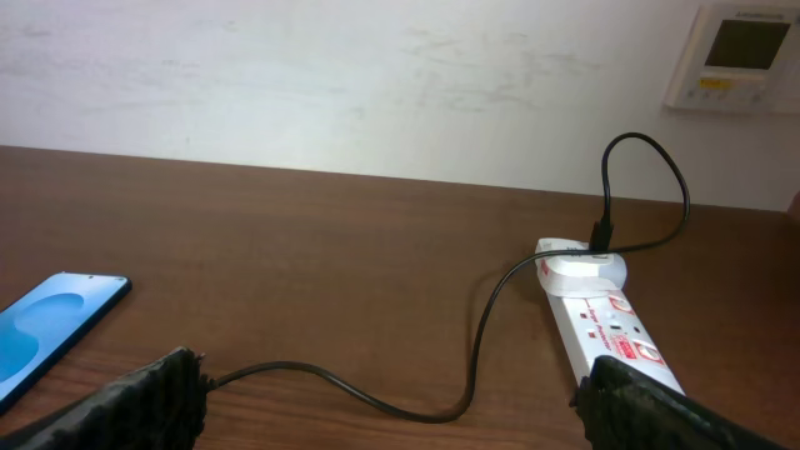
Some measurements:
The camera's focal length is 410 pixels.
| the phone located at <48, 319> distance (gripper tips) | 35.5cm. |
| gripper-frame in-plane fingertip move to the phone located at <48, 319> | 27.6cm left, then 12.9cm down. |
